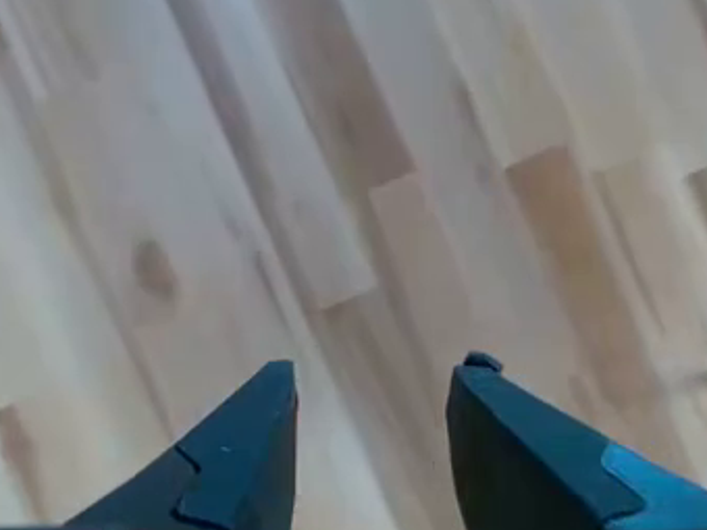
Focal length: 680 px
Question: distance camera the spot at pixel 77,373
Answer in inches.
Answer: 13.9

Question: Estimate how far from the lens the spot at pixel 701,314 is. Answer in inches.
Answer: 15.2

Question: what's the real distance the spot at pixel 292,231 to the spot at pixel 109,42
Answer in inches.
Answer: 5.6

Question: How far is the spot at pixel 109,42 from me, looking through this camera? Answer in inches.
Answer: 14.1

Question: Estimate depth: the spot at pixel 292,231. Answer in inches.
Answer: 14.4

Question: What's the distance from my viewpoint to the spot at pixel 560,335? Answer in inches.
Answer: 14.9

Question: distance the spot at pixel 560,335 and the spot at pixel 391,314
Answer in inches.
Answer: 3.7

